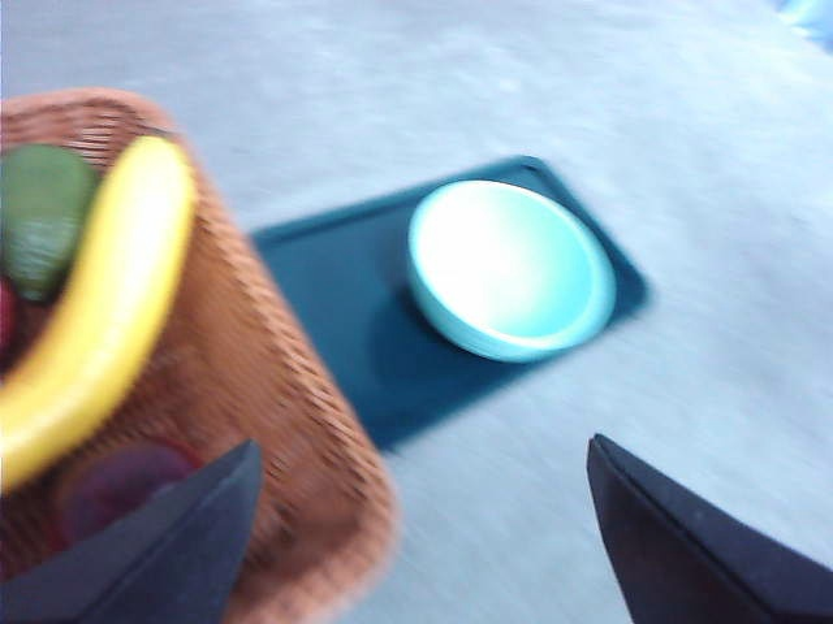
**Moving sideways, through which edge could the green fruit at (x=47, y=181) leave the frame only after the longer trip: right or left?**
Right.

**Turning the camera which way, right or left, would succeed in moving the wicker basket at (x=232, y=373) toward the centre of the frame?**
Left.

**Suppose the green fruit at (x=47, y=181) gets flicked horizontally so it leaves the picture as soon as possible. Does it go left or right?**
Left.

**Splitting the photo down the middle, which half would be wrong to throw away if the part of the wicker basket at (x=232, y=373) is needed, left or right?**
Left.

